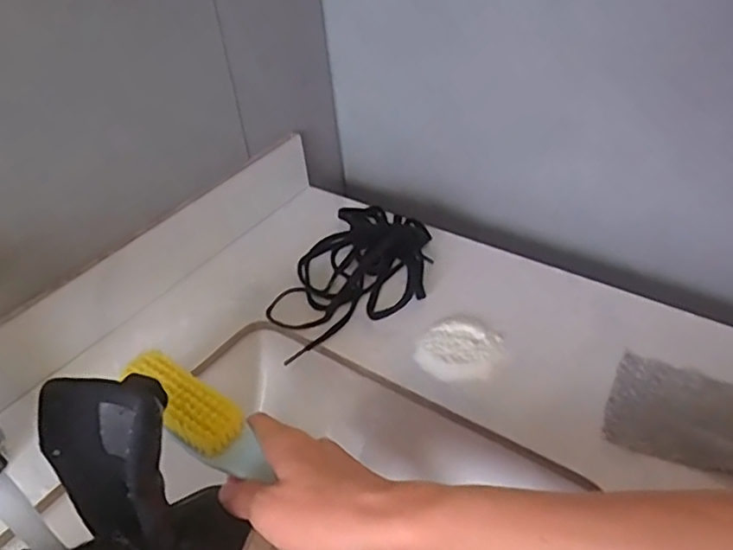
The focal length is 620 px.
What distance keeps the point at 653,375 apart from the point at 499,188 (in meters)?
0.284

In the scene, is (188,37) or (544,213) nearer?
(188,37)

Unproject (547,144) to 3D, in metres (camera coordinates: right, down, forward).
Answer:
(0.173, -0.124, 0.591)

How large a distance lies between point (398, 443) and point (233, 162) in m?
0.290

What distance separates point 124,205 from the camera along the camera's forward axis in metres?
0.527

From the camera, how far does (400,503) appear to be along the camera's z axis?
31.7cm

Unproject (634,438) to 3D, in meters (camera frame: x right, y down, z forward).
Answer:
(0.171, 0.105, 0.396)

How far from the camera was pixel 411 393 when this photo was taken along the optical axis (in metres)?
0.444

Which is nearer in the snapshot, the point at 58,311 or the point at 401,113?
the point at 58,311

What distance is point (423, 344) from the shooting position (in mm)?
472

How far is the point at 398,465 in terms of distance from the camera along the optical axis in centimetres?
47.2

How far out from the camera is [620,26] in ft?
1.554

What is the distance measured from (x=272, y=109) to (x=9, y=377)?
1.070 ft

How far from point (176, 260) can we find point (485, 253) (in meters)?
0.280

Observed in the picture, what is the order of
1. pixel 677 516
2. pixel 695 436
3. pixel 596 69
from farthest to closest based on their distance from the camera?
pixel 596 69, pixel 695 436, pixel 677 516

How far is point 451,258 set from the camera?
1.799 feet

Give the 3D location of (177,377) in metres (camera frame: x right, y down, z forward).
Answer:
(-0.127, 0.069, 0.414)

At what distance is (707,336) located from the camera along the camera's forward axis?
1.539 feet

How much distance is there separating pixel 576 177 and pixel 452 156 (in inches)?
5.16

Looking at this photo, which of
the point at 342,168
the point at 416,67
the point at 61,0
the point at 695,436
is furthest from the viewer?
the point at 342,168

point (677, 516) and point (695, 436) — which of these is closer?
point (677, 516)

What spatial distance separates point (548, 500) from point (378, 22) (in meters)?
0.466

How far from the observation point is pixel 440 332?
18.85 inches
